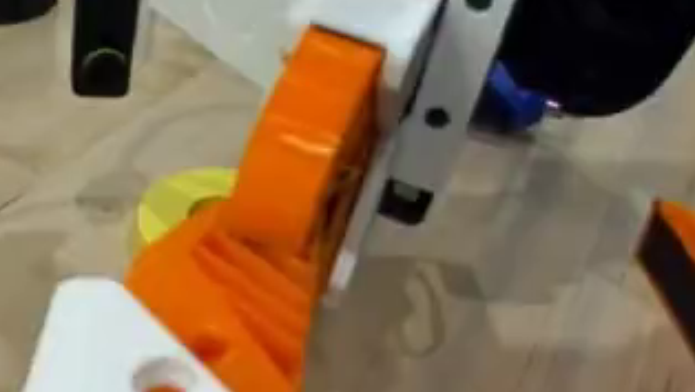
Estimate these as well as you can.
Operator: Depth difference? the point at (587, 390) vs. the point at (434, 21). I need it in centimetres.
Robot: 14.7 centimetres.
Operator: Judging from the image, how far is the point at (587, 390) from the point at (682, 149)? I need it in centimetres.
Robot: 27.1 centimetres.
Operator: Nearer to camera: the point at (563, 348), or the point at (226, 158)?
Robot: The point at (563, 348).
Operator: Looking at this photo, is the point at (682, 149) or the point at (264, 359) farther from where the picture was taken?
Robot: The point at (682, 149).
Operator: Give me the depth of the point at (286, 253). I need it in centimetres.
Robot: 17.7 centimetres.
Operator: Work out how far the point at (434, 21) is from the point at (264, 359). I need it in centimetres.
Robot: 13.4 centimetres.
